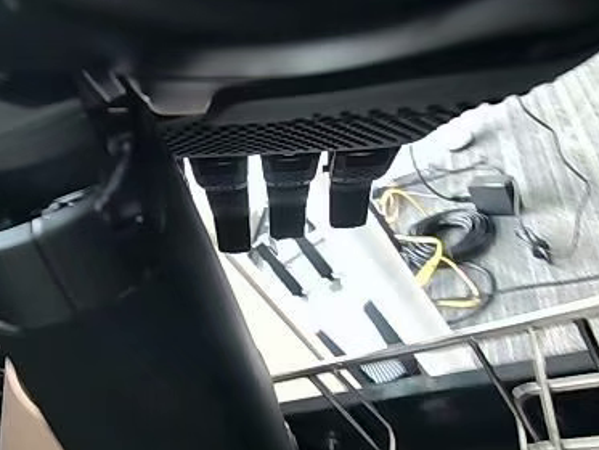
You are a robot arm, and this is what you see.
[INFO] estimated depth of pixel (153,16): 48 mm
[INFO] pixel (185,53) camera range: 52 mm
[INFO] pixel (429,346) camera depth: 177 mm
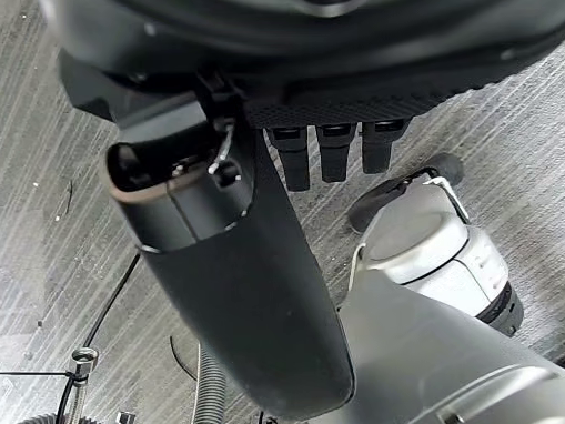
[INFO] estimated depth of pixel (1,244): 1182 mm
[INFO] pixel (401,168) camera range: 580 mm
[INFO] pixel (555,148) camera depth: 512 mm
